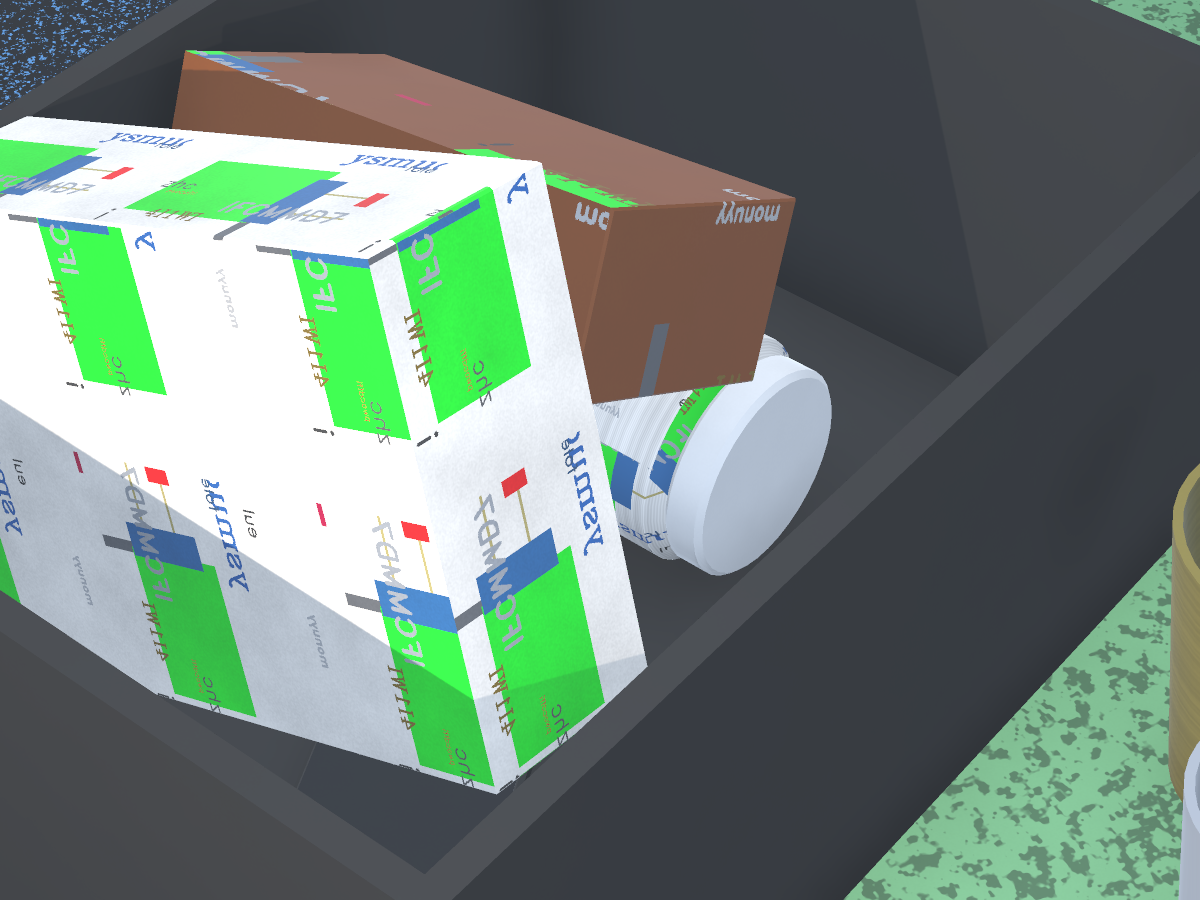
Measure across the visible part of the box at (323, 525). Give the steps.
Actual size ≈ 16.2 cm
Endpoints: (323, 142), (323, 743)
Size in pixels = 743 - 142 = 601 px
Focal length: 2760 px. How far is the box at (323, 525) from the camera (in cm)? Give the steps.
Depth = focal length · actual size / size in pixels = 2760 · 16.2 / 601 = 74.4 cm
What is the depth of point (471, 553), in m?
0.691
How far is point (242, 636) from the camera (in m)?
0.755
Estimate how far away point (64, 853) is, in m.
0.726
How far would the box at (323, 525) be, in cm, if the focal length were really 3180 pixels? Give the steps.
Depth = focal length · actual size / size in pixels = 3180 · 16.2 / 601 = 85.7 cm
